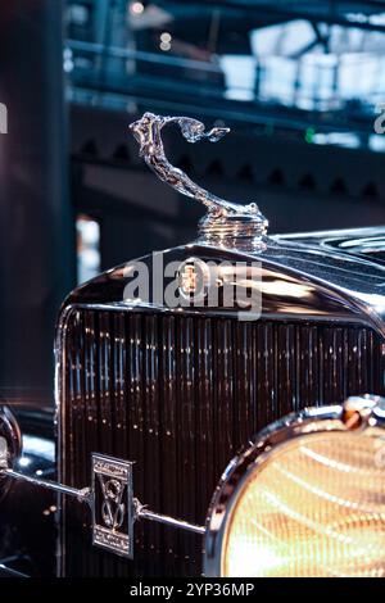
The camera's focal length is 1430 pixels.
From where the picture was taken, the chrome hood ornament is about 4.9 feet away.
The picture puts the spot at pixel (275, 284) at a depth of 4.5 feet.
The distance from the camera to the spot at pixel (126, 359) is 5.0 feet.
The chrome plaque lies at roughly 4.8 feet from the camera.
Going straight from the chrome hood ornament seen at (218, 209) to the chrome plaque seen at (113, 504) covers 1.1 feet.
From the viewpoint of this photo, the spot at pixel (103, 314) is 5.0 feet away.
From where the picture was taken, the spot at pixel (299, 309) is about 4.5 feet away.
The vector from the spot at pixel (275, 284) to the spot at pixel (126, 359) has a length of 0.7 feet.
